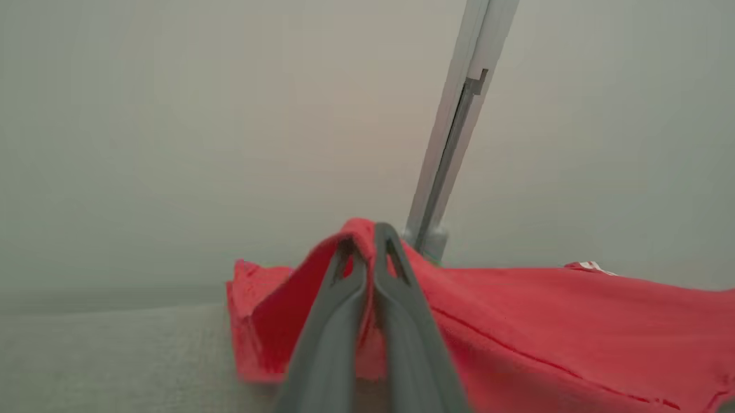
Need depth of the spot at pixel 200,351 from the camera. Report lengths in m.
0.224 metres.
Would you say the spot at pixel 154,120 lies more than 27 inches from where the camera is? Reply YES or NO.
NO.
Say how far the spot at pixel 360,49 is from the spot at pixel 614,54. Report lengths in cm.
35.9 centimetres.
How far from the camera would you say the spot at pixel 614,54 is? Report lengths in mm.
460 millimetres.
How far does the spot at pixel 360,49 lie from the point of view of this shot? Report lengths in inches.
15.6 inches.
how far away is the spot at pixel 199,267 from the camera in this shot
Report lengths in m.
0.502 metres.
